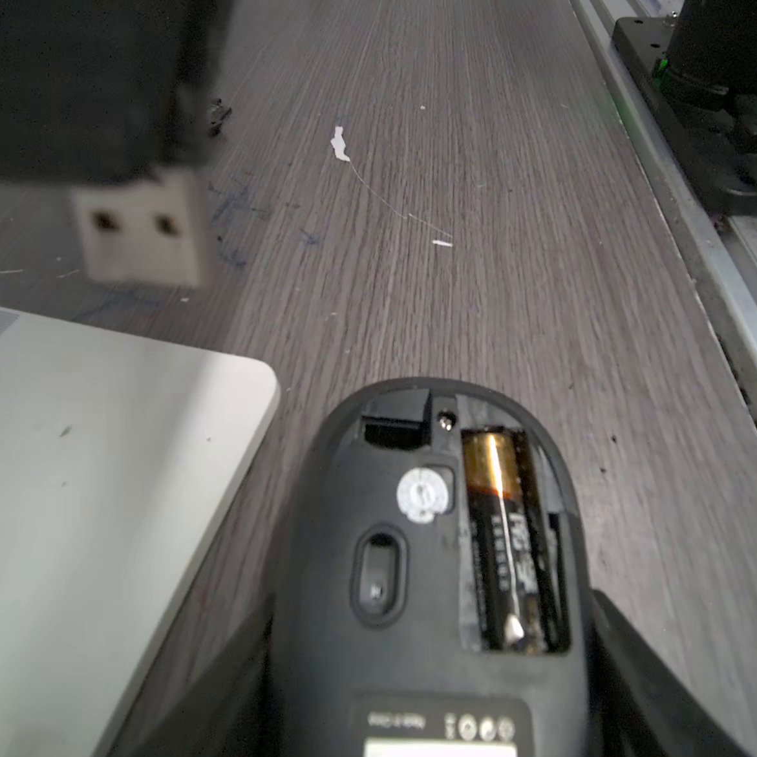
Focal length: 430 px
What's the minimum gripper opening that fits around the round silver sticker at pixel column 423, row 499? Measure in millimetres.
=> approx. 10mm
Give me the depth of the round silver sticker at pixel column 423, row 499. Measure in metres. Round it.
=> approx. 0.08m
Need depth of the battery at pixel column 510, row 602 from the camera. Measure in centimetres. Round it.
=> approx. 8cm
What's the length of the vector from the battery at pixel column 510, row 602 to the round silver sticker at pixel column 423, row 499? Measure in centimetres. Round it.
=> approx. 2cm
